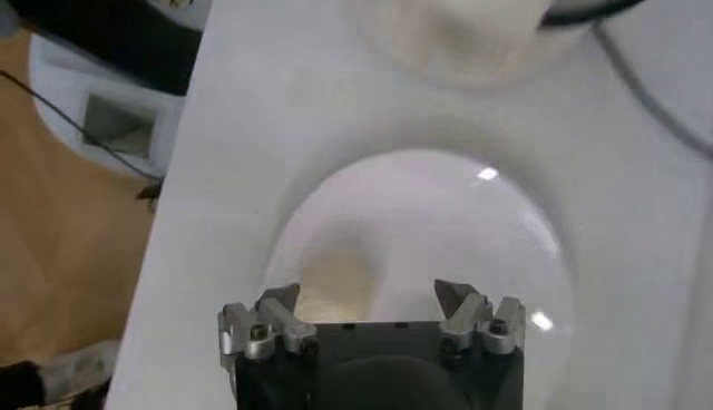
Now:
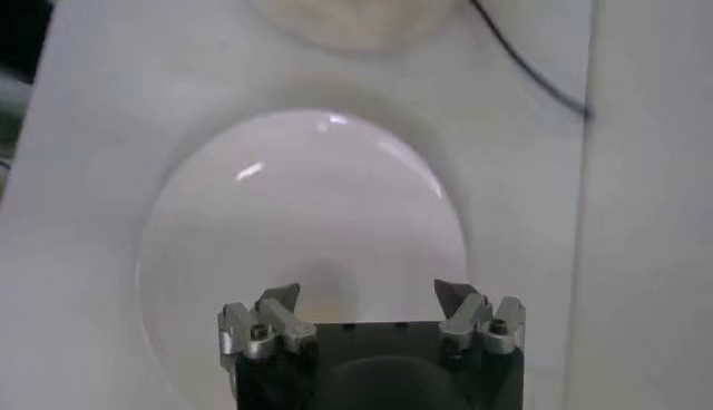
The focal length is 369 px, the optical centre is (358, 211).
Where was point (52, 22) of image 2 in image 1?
[197, 62]
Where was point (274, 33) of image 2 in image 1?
[390, 70]
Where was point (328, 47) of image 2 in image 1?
[442, 83]
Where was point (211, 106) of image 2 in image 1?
[328, 141]
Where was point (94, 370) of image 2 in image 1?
[220, 376]
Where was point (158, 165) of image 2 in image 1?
[280, 195]
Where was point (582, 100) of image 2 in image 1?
[709, 140]
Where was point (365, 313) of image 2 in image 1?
hidden
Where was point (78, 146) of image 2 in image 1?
[213, 175]
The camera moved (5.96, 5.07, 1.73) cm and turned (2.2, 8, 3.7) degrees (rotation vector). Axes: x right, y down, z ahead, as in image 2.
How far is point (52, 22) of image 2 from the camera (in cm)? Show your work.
Same point in image 1: (197, 62)
Lens distortion: small
Corrected for the turn = (197, 62) rotated by (-2.2, -8, -3.7) degrees = (125, 81)
Disparity in x = 125 - 52 = 73 px
Pixels from centre = 125 - 358 = -233 px
Depth = (focal length · move right - pixels from centre · move ahead) / disparity = (369 · 5.96 - (-233) · 1.73) / 73 = (2199.24 - (-403.09)) / 73 = 2602.33 / 73 = 35.6 cm
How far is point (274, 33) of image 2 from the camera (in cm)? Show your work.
Same point in image 1: (390, 70)
Lens distortion: small
Corrected for the turn = (390, 70) rotated by (-2.2, -8, -3.7) degrees = (330, 86)
Disparity in x = 330 - 274 = 56 px
Pixels from centre = 330 - 358 = -28 px
Depth = (focal length · move right - pixels from centre · move ahead) / disparity = (369 · 5.96 - (-28) · 1.73) / 56 = (2199.24 - (-48.44)) / 56 = 2247.68 / 56 = 40.1 cm
